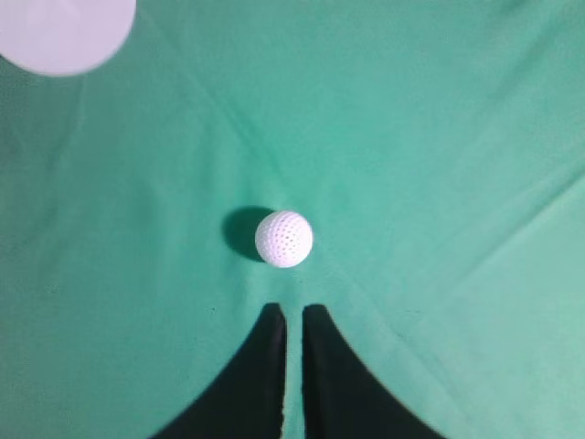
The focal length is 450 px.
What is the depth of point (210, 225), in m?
0.342
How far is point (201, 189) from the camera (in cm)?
34.5
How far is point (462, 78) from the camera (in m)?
0.366
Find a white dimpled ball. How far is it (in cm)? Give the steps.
Position in the image: (283, 233)
Endpoints: (263, 259), (304, 218)
Span in the image = √((304 − 263)² + (259 − 218)²) = 58 px
Physical span ≈ 4.0 cm
Distance = focal length × physical span / span in the image = 450 × 4.0 / 58 = 31.0 cm
